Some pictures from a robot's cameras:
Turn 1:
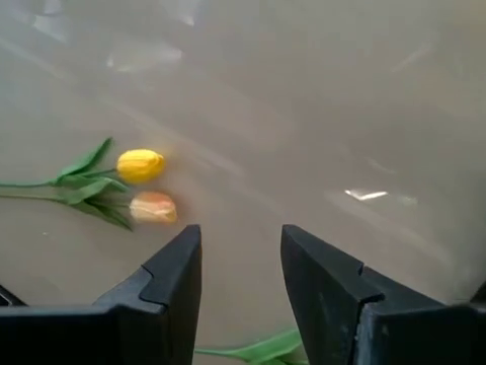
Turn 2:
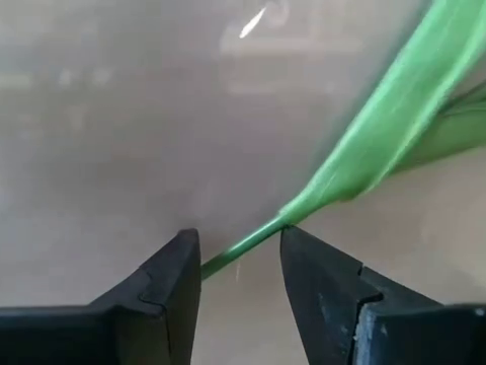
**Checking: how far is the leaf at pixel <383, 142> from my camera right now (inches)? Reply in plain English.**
The photo places the leaf at pixel <383, 142> at a depth of 3.8 inches.

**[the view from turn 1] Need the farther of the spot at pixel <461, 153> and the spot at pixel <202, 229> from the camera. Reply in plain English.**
Of the spot at pixel <461, 153> and the spot at pixel <202, 229>, the more distant from the viewpoint is the spot at pixel <202, 229>.

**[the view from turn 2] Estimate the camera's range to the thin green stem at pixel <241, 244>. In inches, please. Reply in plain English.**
The camera's distance to the thin green stem at pixel <241, 244> comes out to 4.4 inches.

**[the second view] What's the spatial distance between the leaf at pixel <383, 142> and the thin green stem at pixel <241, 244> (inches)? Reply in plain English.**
From the leaf at pixel <383, 142> to the thin green stem at pixel <241, 244> it is 2.2 inches.

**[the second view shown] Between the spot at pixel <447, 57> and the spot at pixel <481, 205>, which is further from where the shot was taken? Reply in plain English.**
Out of the spot at pixel <481, 205> and the spot at pixel <447, 57>, the one further from the camera is the spot at pixel <481, 205>.

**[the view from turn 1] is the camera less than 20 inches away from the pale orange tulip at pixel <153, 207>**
Yep

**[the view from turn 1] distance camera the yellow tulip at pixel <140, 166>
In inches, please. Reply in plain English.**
The yellow tulip at pixel <140, 166> has a depth from the camera of 11.9 inches.

